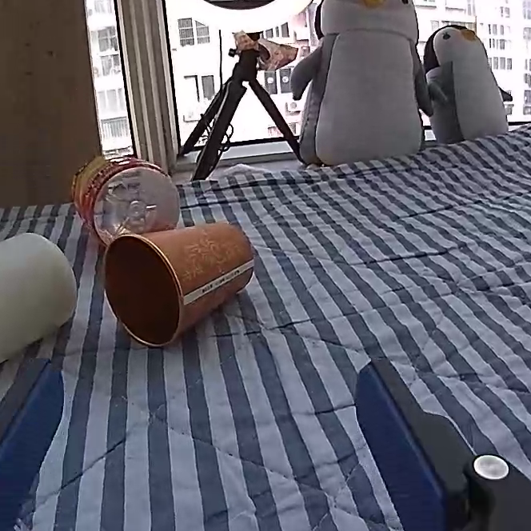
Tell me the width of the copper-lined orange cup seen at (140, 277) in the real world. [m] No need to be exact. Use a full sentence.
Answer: The copper-lined orange cup seen at (140, 277) has a width of 0.06 m.
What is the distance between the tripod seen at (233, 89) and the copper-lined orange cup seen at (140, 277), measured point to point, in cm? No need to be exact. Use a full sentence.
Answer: Measured in 3D, the distance from the tripod seen at (233, 89) to the copper-lined orange cup seen at (140, 277) is 35 cm.
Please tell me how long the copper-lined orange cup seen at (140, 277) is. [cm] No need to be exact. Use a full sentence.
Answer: The real-world length of the copper-lined orange cup seen at (140, 277) comes to approximately 10 cm.
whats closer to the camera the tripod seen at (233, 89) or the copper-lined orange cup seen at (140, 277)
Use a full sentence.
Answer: For the tripod seen at (233, 89) versus the copper-lined orange cup seen at (140, 277), closer to the camera is the copper-lined orange cup.
